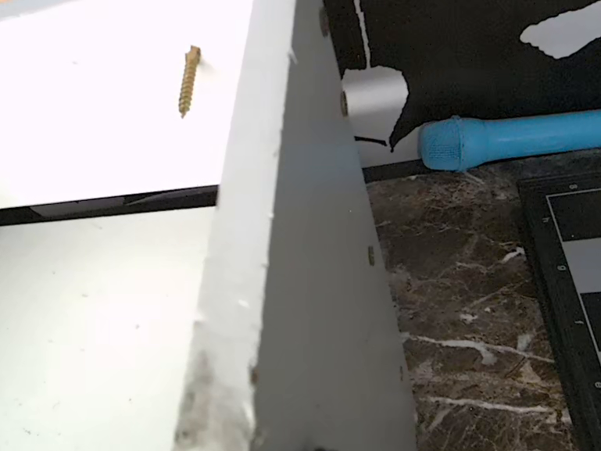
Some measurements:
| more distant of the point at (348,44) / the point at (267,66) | the point at (348,44) |
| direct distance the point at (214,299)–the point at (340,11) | 15.3 in |
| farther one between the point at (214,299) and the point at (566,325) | the point at (566,325) |
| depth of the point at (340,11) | 16.6 in |
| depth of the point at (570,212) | 16.8 in |
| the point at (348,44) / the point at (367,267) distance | 12.3 in |
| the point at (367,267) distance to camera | 7.1 in |
